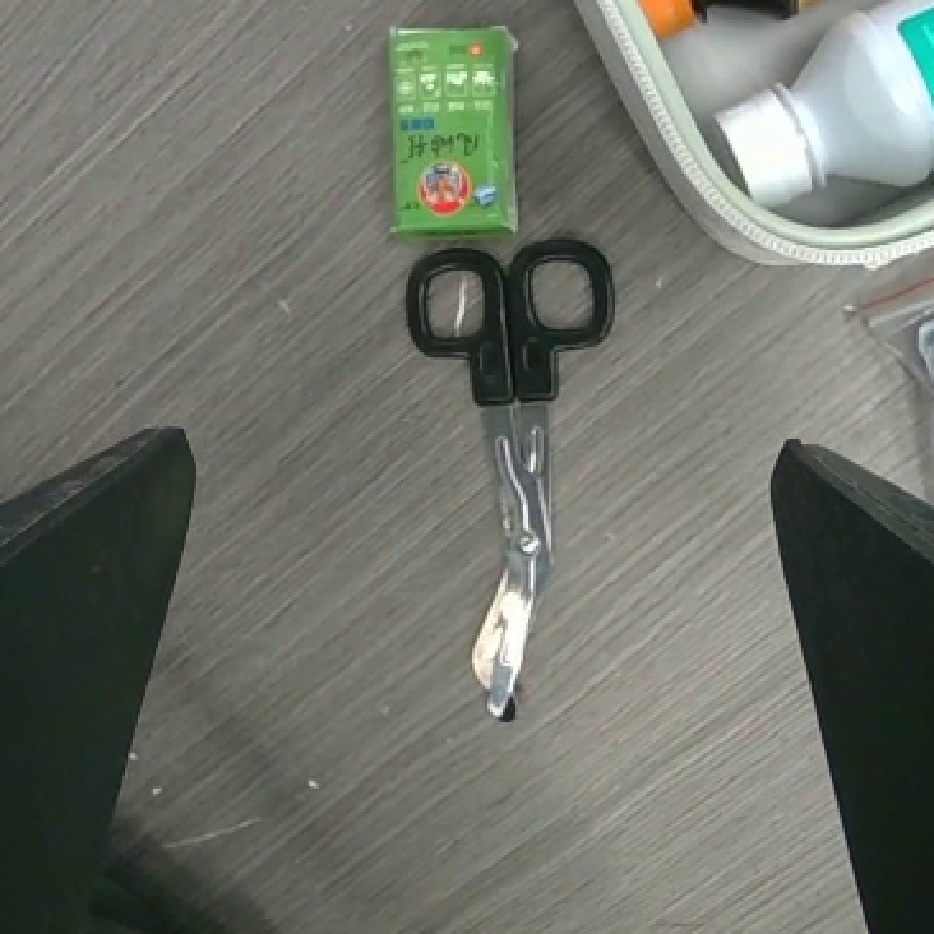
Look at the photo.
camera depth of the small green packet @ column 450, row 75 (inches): 11.1
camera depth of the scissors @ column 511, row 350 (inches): 11.8
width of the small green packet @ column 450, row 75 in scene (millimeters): 34
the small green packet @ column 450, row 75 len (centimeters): 5.8
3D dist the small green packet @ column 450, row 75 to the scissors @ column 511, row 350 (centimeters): 8.2
